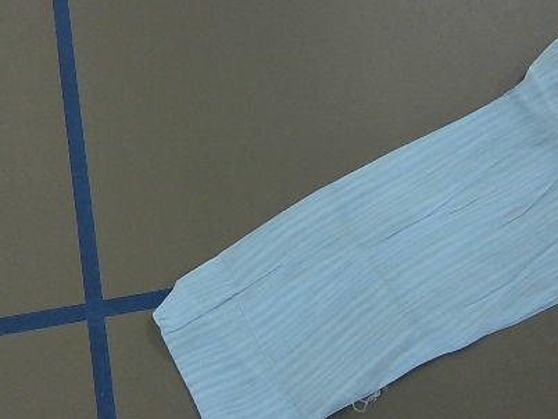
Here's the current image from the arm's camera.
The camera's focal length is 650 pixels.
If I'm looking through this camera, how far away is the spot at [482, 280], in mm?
410 millimetres

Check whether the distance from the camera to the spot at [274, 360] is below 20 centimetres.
no

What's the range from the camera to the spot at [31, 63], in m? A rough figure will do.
0.41 metres

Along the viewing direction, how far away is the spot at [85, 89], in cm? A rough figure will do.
41 centimetres

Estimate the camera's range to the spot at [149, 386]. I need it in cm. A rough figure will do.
38 centimetres

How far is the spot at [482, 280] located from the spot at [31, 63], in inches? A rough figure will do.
13 inches

